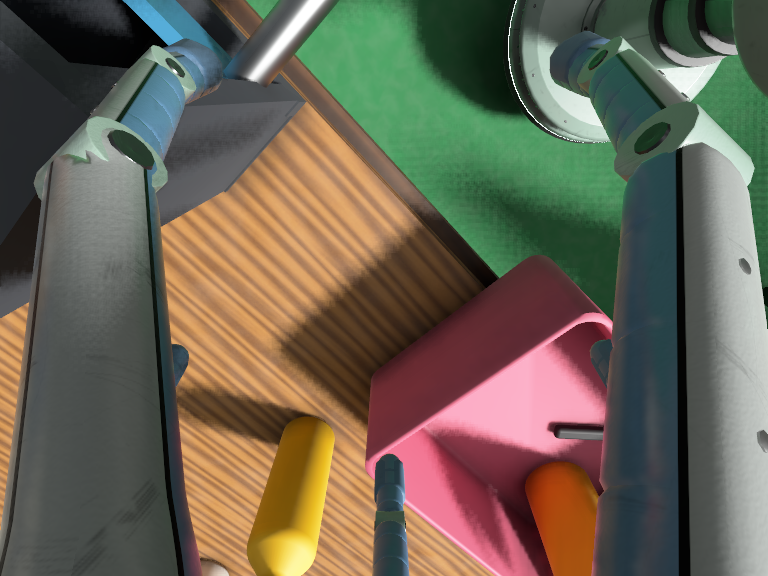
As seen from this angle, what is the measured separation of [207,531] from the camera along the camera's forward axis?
2.465 feet

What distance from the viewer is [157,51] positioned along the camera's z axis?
0.10m

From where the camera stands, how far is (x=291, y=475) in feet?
1.75

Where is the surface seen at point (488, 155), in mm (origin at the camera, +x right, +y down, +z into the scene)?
(298, -378, 1198)

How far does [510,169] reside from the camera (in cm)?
121.3

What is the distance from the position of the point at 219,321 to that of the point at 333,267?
0.18 m

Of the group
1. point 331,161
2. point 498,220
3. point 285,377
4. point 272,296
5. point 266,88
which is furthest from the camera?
point 498,220

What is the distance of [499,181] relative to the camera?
1228 mm

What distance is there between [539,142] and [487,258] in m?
0.36

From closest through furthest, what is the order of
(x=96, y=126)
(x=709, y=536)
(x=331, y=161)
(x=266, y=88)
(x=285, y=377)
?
1. (x=709, y=536)
2. (x=96, y=126)
3. (x=266, y=88)
4. (x=331, y=161)
5. (x=285, y=377)

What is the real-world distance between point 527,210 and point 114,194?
1.31m

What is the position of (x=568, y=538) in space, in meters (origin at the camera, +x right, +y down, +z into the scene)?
(0.241, 0.327, 0.549)

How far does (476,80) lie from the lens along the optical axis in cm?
111.9

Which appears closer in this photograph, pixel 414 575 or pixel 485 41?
pixel 414 575

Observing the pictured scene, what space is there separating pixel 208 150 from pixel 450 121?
3.273 ft

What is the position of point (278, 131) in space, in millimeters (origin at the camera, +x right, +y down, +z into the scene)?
(-116, -172, 461)

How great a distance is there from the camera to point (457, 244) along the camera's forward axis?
55.1 centimetres

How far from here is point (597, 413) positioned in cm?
61.6

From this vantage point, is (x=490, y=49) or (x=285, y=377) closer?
(x=285, y=377)

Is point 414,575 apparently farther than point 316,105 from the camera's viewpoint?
Yes

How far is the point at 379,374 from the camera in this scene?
1.897 feet

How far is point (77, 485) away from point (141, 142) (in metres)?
0.06

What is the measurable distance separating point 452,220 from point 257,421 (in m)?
0.86
